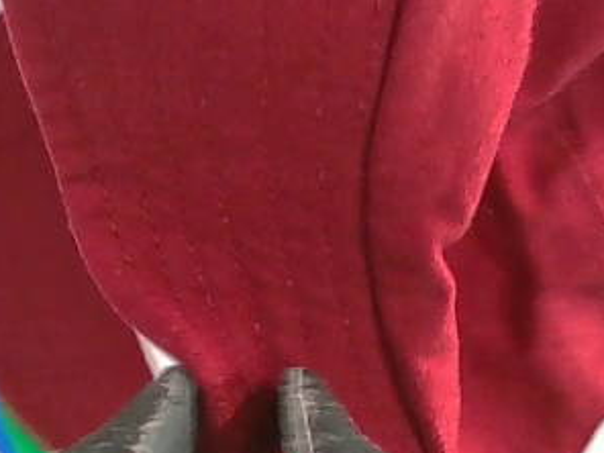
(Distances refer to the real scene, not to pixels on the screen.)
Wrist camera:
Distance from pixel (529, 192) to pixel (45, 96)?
10.7 centimetres

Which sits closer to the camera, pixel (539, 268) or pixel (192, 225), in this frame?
pixel (192, 225)

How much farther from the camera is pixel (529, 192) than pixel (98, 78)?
5.7 centimetres

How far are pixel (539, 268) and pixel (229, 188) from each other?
8.6 centimetres

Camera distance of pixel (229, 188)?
12.7 centimetres

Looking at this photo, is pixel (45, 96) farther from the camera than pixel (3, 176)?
no

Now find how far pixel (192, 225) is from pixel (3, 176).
4.5 centimetres

